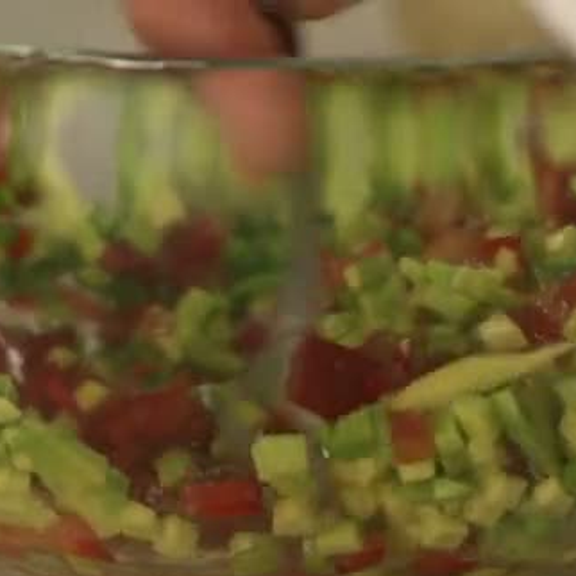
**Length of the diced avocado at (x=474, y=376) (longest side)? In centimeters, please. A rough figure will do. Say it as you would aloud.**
four centimetres

